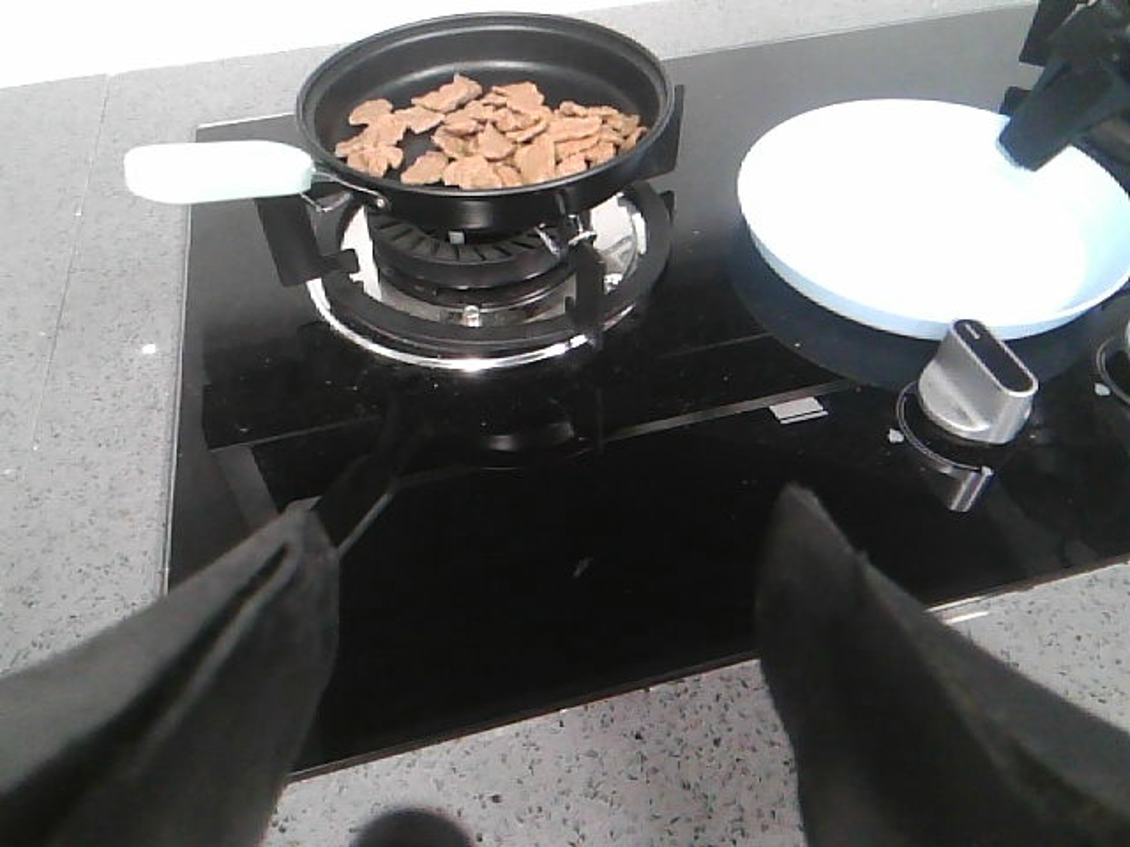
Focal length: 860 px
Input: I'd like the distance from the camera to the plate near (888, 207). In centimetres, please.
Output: 45.6
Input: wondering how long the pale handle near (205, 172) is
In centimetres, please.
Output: 6.3
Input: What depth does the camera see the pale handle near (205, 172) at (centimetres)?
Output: 29.2
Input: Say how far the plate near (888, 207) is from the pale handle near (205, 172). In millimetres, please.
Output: 334
